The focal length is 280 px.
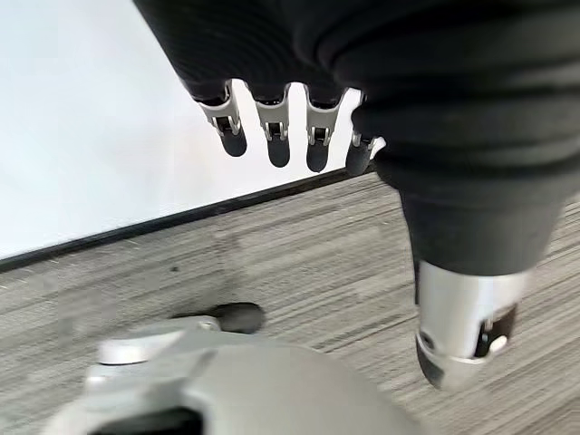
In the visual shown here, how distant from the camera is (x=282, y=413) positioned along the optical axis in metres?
0.101

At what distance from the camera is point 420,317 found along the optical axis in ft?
0.251

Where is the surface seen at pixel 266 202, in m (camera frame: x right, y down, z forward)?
(-0.062, -0.068, 0.613)

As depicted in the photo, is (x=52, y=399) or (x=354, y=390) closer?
(x=354, y=390)

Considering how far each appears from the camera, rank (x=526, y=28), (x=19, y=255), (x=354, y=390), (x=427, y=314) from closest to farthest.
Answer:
(x=526, y=28)
(x=427, y=314)
(x=354, y=390)
(x=19, y=255)

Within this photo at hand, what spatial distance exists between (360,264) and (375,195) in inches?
6.47

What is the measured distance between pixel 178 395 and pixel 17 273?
610 mm

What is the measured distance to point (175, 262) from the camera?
56.6cm

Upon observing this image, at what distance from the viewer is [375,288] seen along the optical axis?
0.615 meters

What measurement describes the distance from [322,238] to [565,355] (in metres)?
0.637

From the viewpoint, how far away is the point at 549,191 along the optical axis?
0.044m

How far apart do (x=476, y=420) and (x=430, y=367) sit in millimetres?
721

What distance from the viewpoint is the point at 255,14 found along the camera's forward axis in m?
0.062

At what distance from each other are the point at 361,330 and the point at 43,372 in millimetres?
598

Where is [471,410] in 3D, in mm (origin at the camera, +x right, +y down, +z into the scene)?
(374, 374, 604)

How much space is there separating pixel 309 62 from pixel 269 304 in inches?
21.64

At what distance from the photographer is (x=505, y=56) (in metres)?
0.036

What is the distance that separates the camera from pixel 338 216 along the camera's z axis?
63.1cm

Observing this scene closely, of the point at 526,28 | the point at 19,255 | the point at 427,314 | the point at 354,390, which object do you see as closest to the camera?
the point at 526,28

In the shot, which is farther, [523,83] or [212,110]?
[212,110]

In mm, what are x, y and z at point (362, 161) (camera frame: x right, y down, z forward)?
(41, -44, 173)

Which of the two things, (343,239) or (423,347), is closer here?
(423,347)

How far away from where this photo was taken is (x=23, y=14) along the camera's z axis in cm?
14.7
